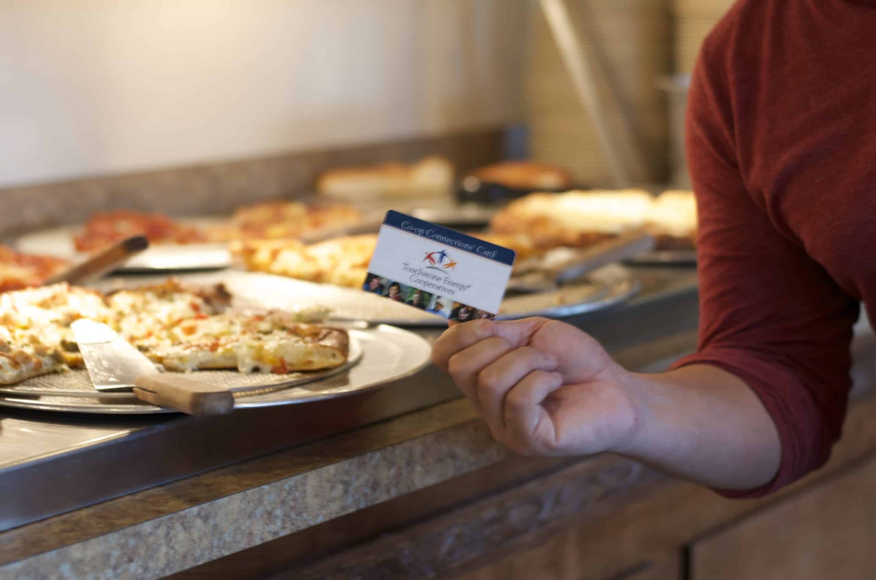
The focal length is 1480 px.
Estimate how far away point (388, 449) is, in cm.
114.0
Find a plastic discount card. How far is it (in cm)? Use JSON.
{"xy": [438, 269], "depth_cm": 99.4}
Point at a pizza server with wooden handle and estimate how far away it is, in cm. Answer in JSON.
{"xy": [143, 374], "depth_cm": 106.7}
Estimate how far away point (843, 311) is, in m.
1.290
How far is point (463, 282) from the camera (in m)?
0.996
